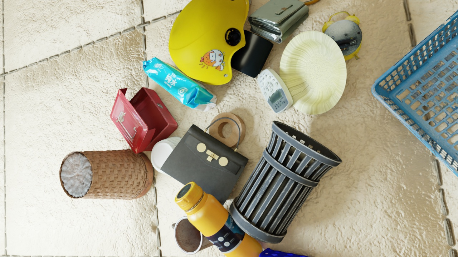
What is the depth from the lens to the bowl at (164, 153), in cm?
90.8
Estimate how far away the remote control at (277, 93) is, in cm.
80.3
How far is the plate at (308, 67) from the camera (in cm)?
74.3
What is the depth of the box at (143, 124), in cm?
94.7
